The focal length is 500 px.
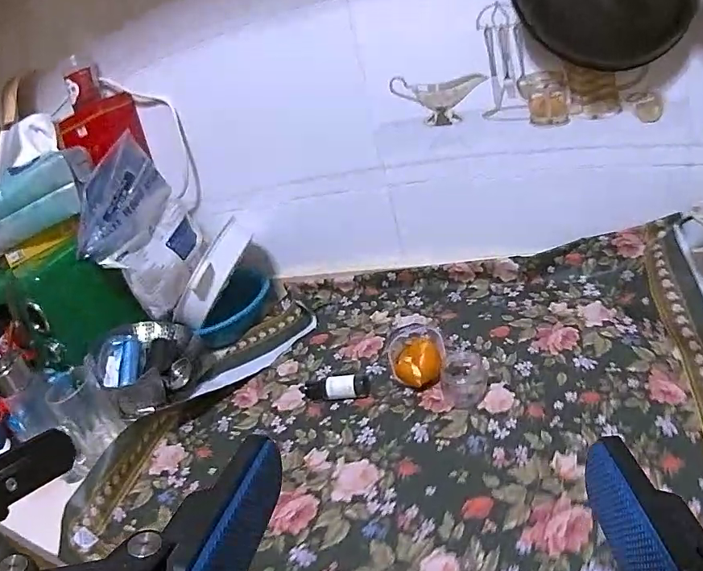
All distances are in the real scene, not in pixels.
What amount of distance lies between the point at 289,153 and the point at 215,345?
28.4 cm

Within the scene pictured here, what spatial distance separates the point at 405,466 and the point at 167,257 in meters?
0.417

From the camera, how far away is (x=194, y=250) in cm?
67.3

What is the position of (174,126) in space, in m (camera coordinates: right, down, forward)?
(-0.276, -0.240, 0.691)

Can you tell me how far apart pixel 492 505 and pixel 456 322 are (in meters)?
0.275

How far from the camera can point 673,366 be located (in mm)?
421

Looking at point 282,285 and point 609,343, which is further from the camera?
point 282,285

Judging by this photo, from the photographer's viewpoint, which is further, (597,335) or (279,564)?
(597,335)

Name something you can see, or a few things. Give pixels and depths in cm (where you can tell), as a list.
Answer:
- bottle (337, 386): 51.9 cm
- clear cup (465, 376)
- orange cup (416, 358): 50.1 cm

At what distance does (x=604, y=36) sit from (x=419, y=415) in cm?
47.0

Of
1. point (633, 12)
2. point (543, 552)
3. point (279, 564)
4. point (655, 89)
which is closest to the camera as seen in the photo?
point (543, 552)

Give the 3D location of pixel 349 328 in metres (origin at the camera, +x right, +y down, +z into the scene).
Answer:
(-0.004, 0.057, 0.646)

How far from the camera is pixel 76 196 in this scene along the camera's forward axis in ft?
1.910

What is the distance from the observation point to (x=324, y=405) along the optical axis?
1.717 feet

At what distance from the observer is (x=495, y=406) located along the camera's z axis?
45.2 cm

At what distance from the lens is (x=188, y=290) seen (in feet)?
2.003

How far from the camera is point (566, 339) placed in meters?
0.510

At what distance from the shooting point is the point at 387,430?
465 mm
